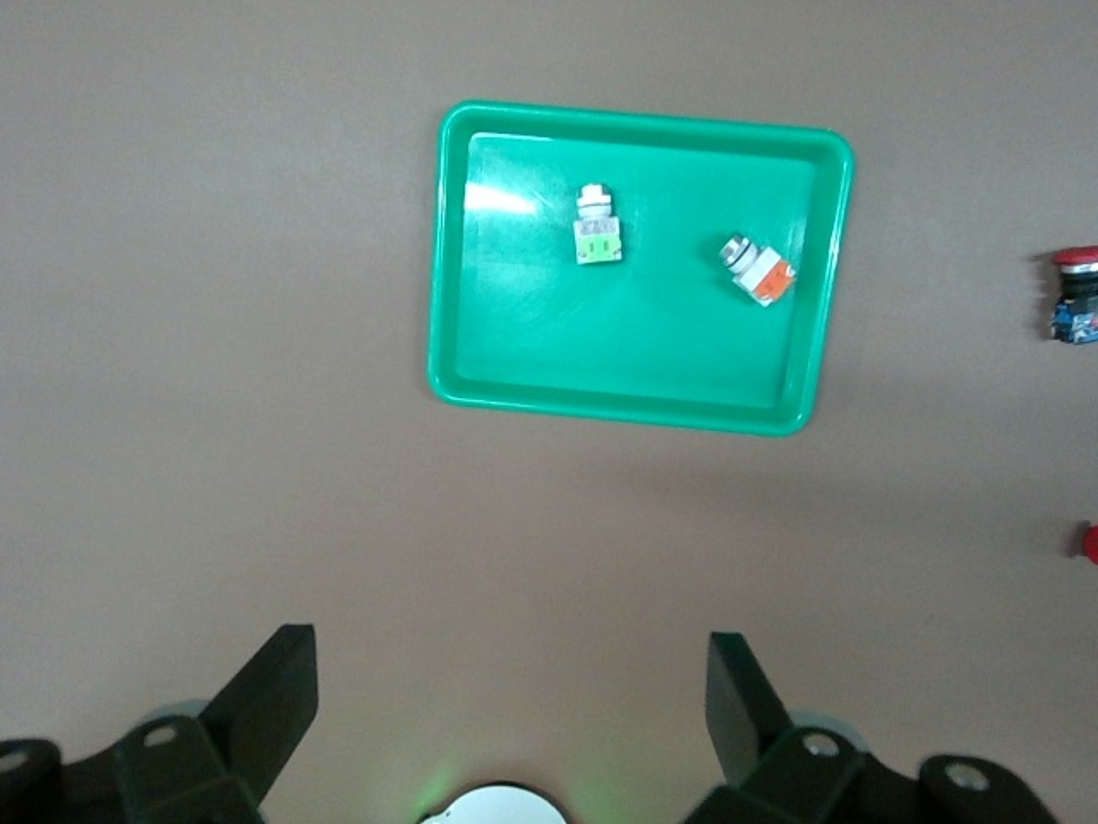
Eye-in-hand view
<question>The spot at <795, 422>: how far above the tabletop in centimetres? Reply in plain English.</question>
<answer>Its height is 2.6 cm.</answer>
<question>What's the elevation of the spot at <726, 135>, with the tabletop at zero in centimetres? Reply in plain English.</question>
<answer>Its height is 1.8 cm.</answer>
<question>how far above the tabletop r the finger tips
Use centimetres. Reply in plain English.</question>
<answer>The tips are 45.3 cm up.</answer>
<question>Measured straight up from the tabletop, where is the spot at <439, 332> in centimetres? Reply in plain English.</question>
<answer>It's 1.7 cm up.</answer>
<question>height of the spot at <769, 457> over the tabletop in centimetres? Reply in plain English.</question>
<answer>Its height is 0.0 cm.</answer>
